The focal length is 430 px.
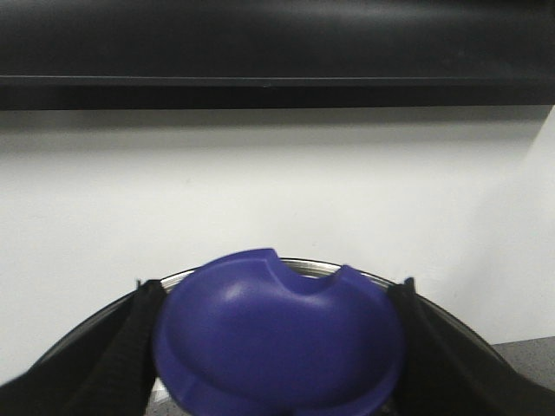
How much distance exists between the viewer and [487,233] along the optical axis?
47.2 cm

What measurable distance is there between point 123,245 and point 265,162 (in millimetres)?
150

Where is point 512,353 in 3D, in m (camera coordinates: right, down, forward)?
(0.277, 0.192, 0.510)

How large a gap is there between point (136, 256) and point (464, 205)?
1.103ft

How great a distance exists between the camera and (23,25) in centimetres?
28.1

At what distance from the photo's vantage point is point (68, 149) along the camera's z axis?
35.5 centimetres

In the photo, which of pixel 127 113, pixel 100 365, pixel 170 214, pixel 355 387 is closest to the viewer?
pixel 100 365

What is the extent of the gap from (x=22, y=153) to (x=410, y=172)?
0.350 metres

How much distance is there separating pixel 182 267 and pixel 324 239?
14.3 cm

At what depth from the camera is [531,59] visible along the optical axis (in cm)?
36.3

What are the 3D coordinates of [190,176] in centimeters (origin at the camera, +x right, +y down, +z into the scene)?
(-7.9, -1.3, 38.4)

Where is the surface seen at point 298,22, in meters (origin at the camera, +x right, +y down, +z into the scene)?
(0.016, -0.126, 0.323)

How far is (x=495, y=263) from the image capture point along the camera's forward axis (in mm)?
485

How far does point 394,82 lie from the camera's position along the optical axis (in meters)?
0.326

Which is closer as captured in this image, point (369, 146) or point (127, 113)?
point (127, 113)

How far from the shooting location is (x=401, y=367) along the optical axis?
94mm

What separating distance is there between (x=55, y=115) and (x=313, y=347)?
0.322 meters

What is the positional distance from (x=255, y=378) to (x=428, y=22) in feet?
1.097

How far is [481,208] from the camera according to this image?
460 millimetres

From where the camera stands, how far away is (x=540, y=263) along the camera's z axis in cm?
49.8

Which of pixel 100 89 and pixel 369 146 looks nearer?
pixel 100 89

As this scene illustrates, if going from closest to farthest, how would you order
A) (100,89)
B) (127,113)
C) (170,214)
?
(100,89) < (127,113) < (170,214)
